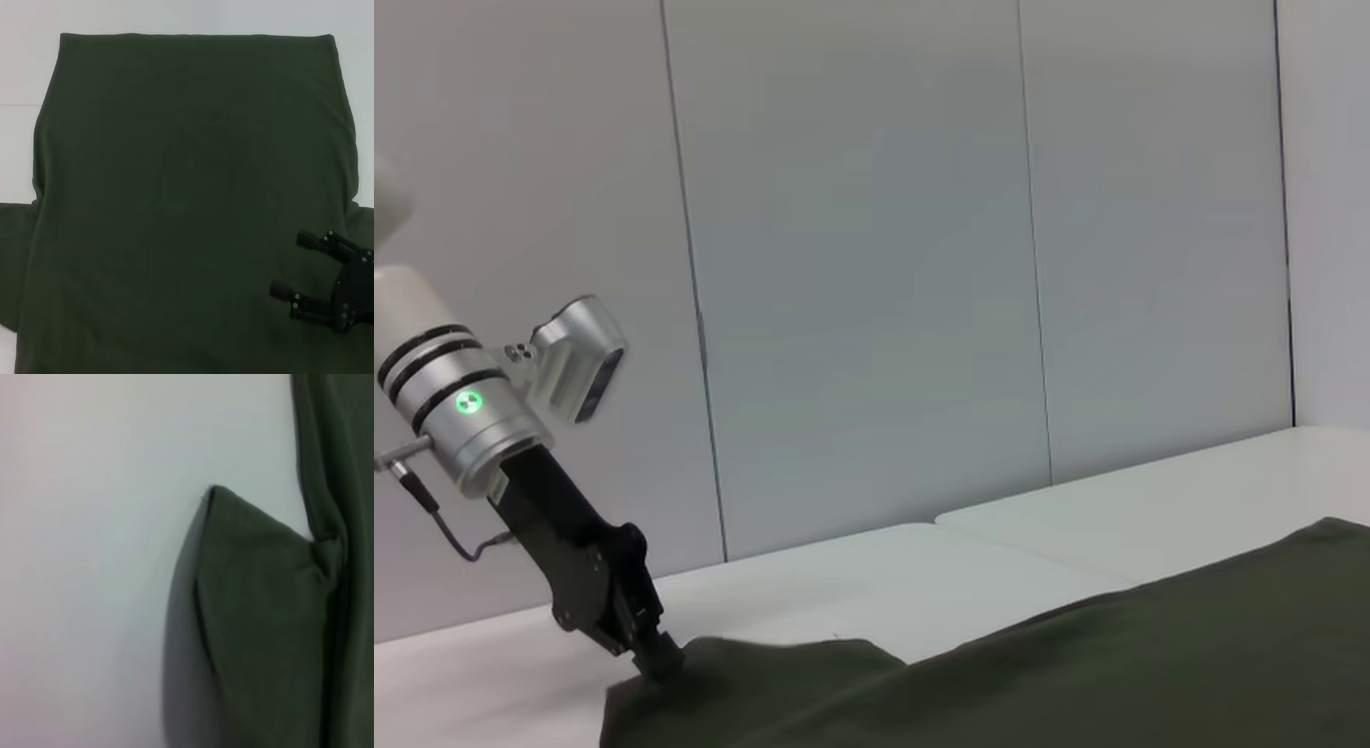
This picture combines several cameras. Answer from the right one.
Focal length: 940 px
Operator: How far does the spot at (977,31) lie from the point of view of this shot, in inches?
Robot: about 38.5 inches
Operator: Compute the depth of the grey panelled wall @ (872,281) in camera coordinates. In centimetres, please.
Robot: about 93.1 centimetres
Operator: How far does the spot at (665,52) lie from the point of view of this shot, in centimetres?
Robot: about 82.3 centimetres
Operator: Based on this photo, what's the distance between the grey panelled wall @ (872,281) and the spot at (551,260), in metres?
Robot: about 0.303 metres
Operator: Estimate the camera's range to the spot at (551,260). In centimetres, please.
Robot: about 78.2 centimetres
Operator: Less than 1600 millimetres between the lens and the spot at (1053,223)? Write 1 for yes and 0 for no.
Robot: 1
